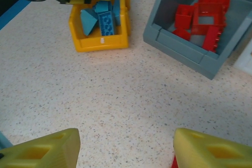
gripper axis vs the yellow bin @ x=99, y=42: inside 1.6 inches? no
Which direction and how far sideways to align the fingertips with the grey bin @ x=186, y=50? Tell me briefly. Probably 4.2 inches to the right.
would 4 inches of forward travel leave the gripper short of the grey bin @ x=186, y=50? yes
